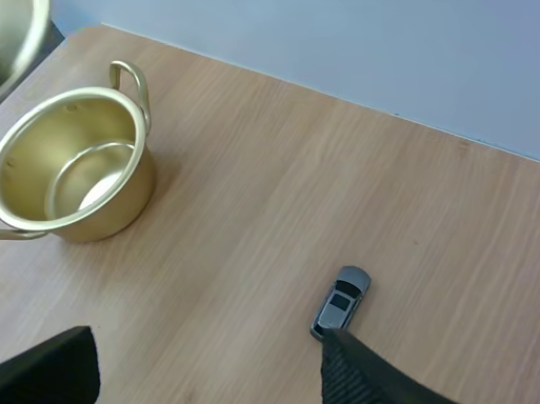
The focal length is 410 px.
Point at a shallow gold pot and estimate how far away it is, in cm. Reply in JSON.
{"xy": [71, 174], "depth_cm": 44.7}
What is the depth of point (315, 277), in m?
0.350
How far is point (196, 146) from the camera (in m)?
0.445
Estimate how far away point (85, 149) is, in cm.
45.6
